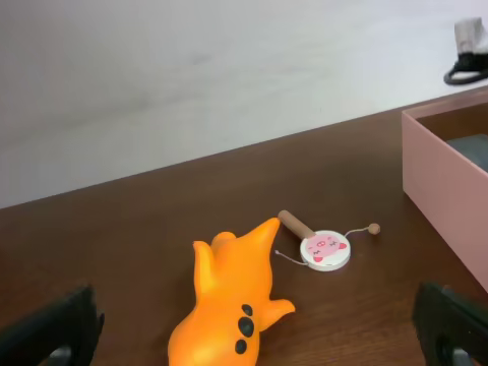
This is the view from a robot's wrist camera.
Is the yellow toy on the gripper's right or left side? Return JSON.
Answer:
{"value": "left"}
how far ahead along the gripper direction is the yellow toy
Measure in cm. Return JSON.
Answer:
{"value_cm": 7.9}
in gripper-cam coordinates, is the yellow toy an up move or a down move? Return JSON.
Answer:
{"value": "down"}
